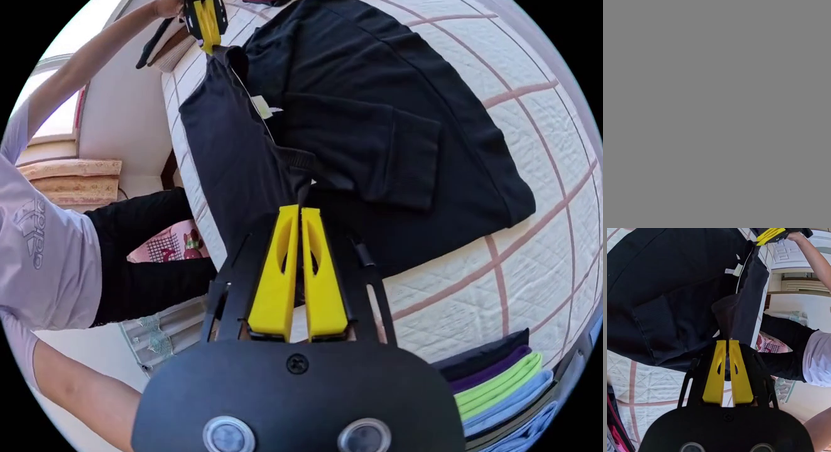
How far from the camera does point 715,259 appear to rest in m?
0.207

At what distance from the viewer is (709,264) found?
201mm

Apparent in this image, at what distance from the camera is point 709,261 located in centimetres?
20.0

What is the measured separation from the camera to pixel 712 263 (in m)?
0.204
